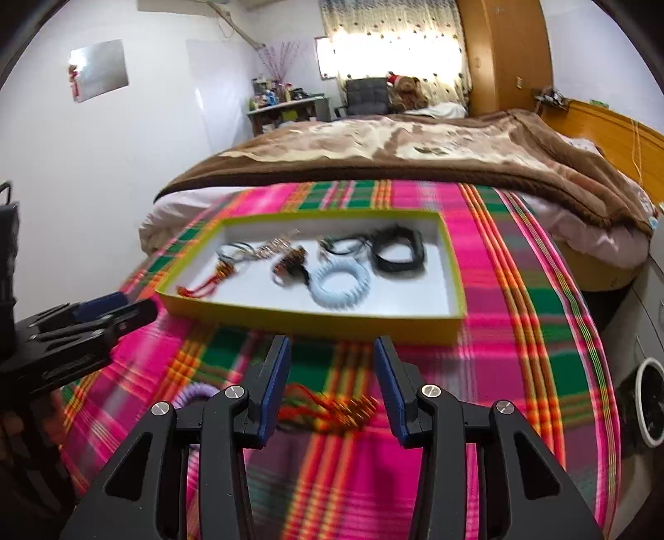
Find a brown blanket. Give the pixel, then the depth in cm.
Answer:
[415, 145], 85.3 cm

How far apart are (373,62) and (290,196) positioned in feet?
8.159

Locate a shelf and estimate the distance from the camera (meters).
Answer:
[286,108], 2.150 meters

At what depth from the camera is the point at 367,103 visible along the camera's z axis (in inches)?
78.77

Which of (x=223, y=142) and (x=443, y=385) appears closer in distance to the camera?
(x=443, y=385)

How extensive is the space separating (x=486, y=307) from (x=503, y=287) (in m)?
0.034

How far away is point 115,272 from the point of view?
107.0 centimetres

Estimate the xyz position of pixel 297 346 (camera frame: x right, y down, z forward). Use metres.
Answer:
(-0.025, 0.052, 0.189)

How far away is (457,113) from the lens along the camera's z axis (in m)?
1.731

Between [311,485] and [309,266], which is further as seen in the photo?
[309,266]

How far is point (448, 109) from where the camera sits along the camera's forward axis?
176.5 cm

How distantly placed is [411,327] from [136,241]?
1.621m

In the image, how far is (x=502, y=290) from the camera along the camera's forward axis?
0.639 feet

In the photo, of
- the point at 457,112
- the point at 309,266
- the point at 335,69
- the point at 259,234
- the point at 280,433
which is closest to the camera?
the point at 280,433

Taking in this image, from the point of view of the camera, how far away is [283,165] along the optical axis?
0.617 meters

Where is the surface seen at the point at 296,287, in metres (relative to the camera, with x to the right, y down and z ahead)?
(-0.032, 0.008, 0.239)

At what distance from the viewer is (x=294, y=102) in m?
2.016

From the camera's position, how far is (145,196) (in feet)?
3.991

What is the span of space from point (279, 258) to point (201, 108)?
202.3 centimetres
